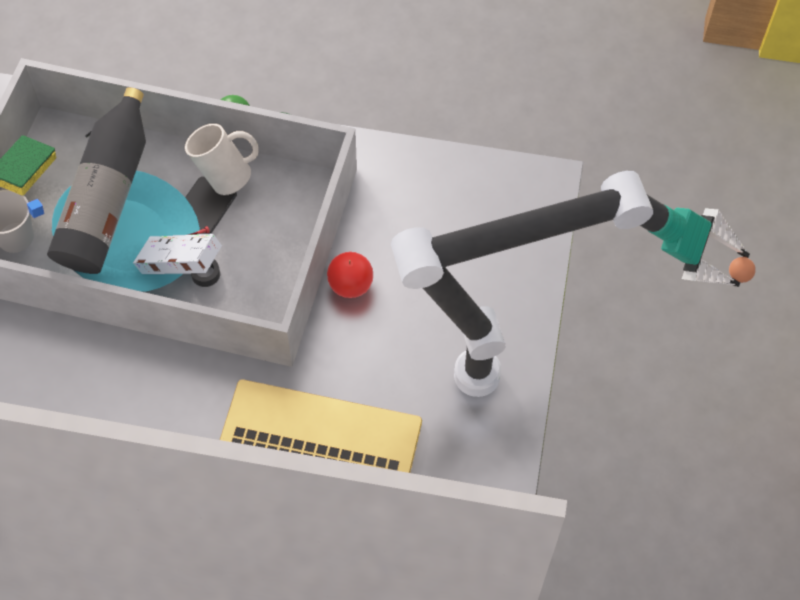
What's the camera's distance to the sponge at x=25, y=164? Use a full sentence. From the viewpoint of this photo, the sponge at x=25, y=164 is 2.2 meters away.
How far from the camera would you say the ball at x=742, y=269 is? Use a full sentence. The ball at x=742, y=269 sits 2.0 meters from the camera.
From where the camera sits, does point x=497, y=368 lie nearer than point x=385, y=525? No
What is the depth value of the mug at x=221, y=157? Use a full sentence. The estimated depth of the mug at x=221, y=157 from the camera is 2.2 meters.
Where along the depth axis is the box at x=177, y=254, counting from the camera? Use a full sentence. The z-distance from the camera to the box at x=177, y=254 is 2.1 meters.
Depth reading at point x=6, y=169? Use a full sentence. The camera is separated from point x=6, y=169 by 2.2 meters.
